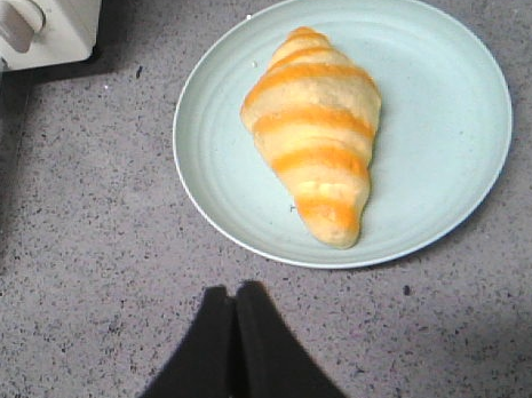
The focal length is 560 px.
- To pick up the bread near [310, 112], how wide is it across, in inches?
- It measures about 3.0 in.
